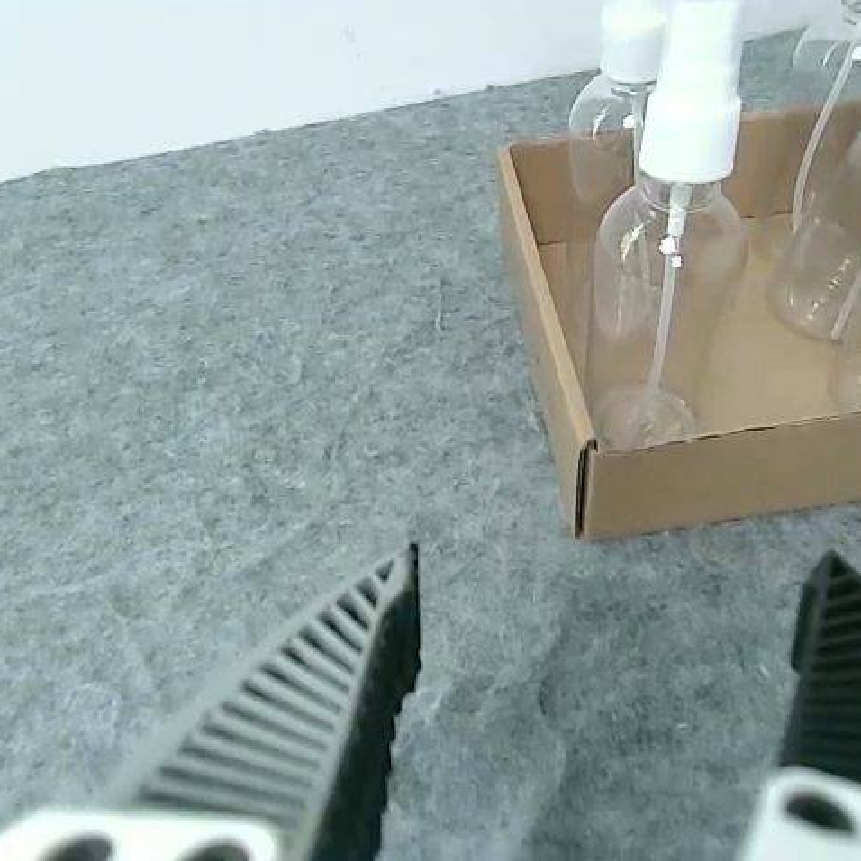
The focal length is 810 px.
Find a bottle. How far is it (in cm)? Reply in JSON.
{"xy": [672, 238], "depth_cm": 21.7}
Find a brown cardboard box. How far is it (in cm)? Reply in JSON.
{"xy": [784, 451], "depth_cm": 22.9}
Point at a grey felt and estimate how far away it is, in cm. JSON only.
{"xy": [231, 364], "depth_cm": 30.1}
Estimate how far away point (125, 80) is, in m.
0.403
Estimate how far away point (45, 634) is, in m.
0.240
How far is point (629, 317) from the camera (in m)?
0.239
